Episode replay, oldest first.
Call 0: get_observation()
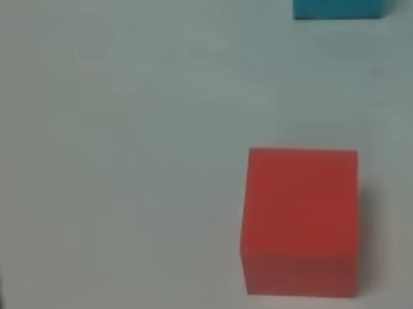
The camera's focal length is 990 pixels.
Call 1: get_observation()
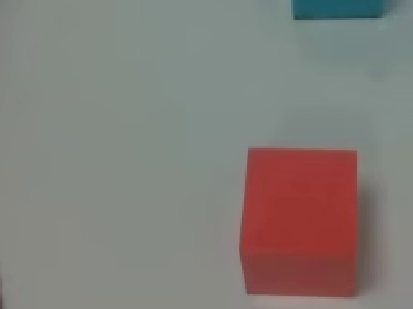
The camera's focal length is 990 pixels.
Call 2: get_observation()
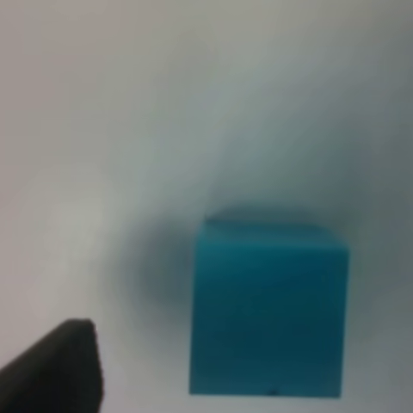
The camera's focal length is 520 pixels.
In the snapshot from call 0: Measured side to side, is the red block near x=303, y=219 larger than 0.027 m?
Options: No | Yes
Yes
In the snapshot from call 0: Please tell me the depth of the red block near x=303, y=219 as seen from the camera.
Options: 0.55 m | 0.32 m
0.32 m
